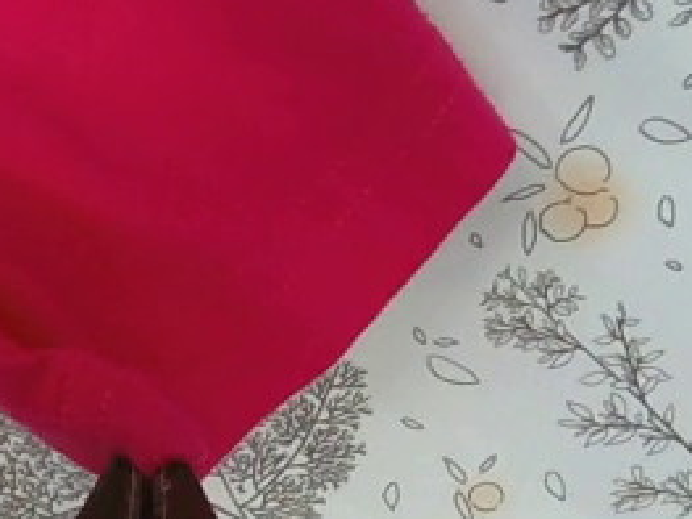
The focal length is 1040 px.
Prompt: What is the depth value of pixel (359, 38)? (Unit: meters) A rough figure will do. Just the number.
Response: 0.17

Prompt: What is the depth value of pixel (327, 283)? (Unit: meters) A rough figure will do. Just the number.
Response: 0.19

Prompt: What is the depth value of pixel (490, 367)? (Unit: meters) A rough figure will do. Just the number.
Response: 0.21

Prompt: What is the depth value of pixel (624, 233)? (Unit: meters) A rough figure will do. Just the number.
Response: 0.20

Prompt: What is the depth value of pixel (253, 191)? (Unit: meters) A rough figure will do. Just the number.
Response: 0.18

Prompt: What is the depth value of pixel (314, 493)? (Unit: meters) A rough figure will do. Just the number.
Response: 0.22

